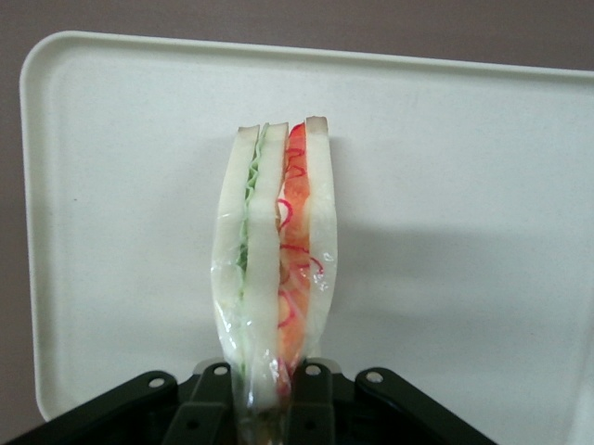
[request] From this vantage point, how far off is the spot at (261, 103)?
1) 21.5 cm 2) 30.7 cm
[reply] 1
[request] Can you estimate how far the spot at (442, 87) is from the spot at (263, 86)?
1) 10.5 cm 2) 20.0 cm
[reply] 1
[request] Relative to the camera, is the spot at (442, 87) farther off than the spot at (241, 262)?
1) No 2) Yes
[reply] 2
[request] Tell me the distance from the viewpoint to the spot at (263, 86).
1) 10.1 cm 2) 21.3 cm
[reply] 2
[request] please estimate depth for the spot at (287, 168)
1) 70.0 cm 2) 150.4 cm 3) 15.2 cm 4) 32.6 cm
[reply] 3
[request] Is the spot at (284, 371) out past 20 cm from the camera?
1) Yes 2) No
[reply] 2
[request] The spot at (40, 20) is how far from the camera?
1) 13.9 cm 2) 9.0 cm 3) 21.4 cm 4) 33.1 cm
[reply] 3
